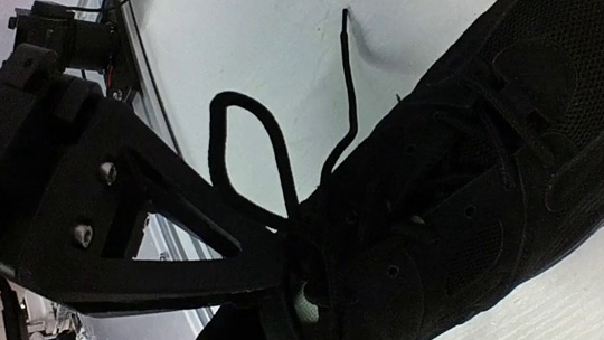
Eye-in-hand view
Q1. What would it take, sideways and vertically, for the arm to point at the black shoe seen at (521, 141)? (Unit: metres) Return JSON. Count right and up as positive.
A1. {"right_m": 0.055, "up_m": 0.034}

Q2. How far ahead of your fingertips is the black shoe seen at (521, 141), counting only the way the gripper faces? (Unit: metres) Return JSON.
A2. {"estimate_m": 0.039}

